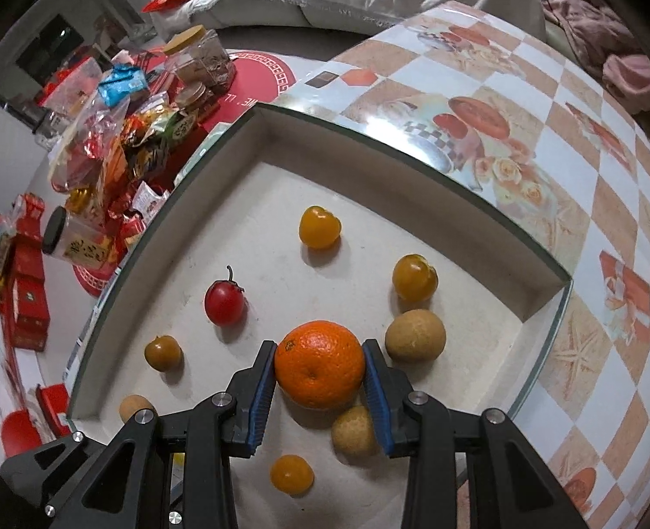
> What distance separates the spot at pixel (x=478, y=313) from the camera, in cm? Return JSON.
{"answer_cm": 12.2}
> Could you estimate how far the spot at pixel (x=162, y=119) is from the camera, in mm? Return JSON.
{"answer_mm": 390}
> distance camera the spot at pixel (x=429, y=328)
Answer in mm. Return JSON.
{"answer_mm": 103}
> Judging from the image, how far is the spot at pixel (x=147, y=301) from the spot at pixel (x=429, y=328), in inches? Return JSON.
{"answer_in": 6.9}
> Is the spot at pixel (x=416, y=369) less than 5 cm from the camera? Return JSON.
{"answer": false}
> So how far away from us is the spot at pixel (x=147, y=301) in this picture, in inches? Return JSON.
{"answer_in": 6.1}
